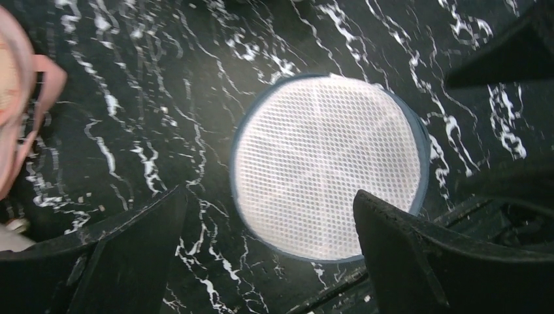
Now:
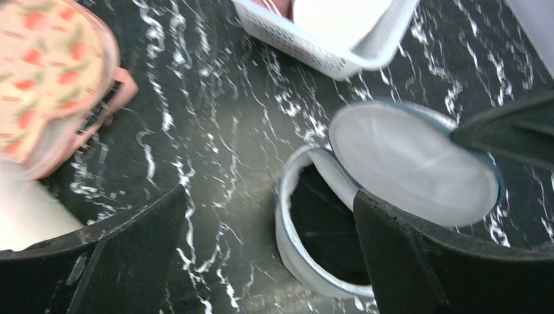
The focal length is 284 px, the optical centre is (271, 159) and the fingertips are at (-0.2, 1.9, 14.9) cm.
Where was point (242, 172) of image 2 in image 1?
[209, 140]
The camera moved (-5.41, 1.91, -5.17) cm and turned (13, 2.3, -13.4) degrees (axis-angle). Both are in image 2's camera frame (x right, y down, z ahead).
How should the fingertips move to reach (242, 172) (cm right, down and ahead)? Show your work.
Same point in image 1: (209, 140)
Lens distortion: small
Corrected for the turn = (209, 140) rotated by (-13, -2.3, 13.4) degrees = (195, 189)
Parallax in x = 195 - 242 = -47 px
Pixels from centre = 195 - 271 = -76 px
Depth = (focal length * move right - pixels from centre * move ahead) / parallax = (284 * (-5.41) - (-76) * (-5.17)) / (-47) = (-1536.44 - 392.92) / (-47) = -1929.36 / (-47) = 41.1 cm
Right of the camera = (x - centre x) * depth / focal length = (242 - 271) * 41.1 / 284 = -4.2 cm
Down from the camera = (y - centre y) * depth / focal length = (172 - 159) * 41.1 / 284 = 1.9 cm
From the fingertips = (right, down, depth) - fingertips = (-4.2, 1.9, 41.1) - (-0.2, 1.9, 14.9) = (-4.0, 0.0, 26.2) cm
Between the fingers? no
